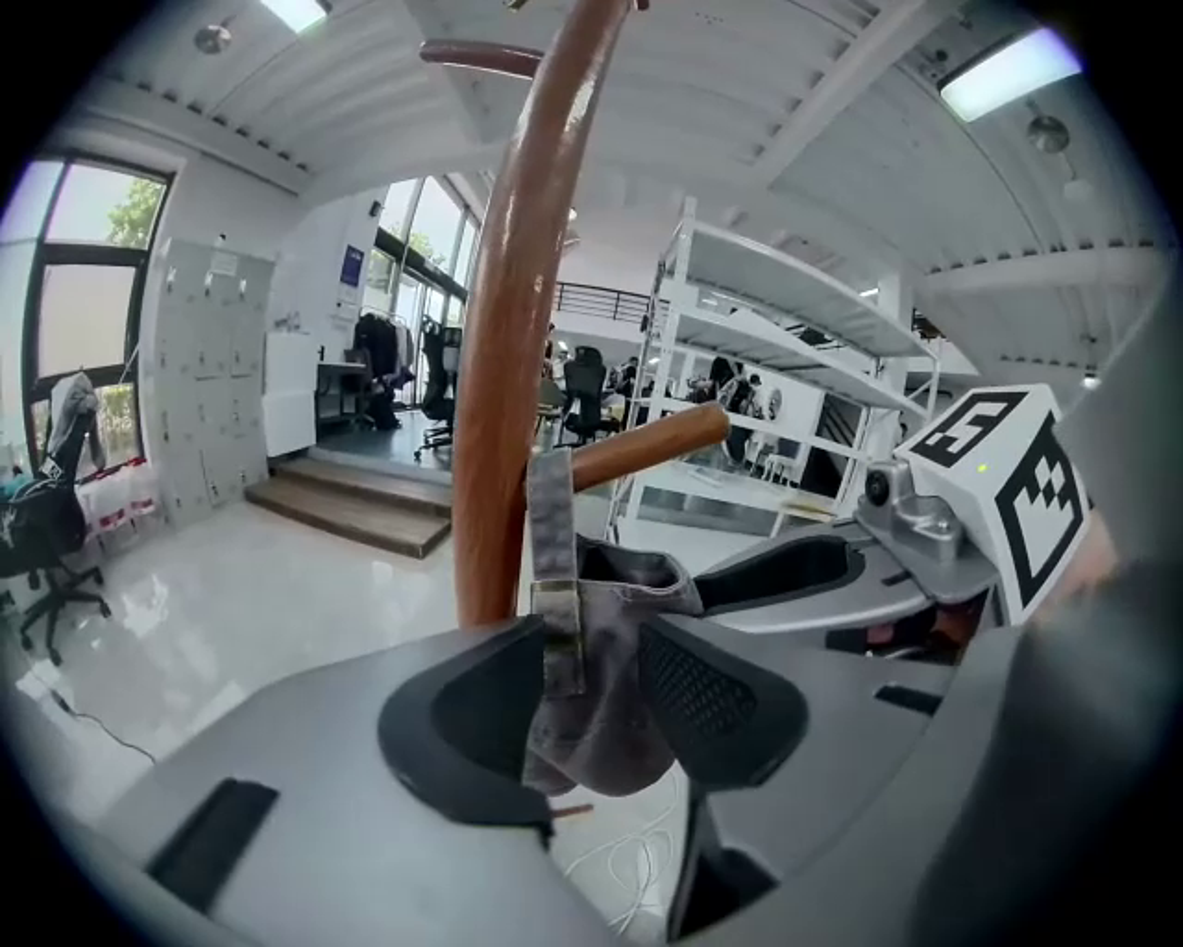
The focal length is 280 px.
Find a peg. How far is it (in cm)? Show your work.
Pixel: (649, 444)
Edge pixels: (573, 472), (728, 416)
Size in the image = sqrt((728 - 573)^2 + (472 - 416)^2) = 165 px
Real size ≈ 7.0 cm
Depth = focal length * real size / size in the image = 280 * 7.0 / 165 = 11.9 cm
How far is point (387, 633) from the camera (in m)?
0.899
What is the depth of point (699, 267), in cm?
130.3
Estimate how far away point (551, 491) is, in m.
0.121
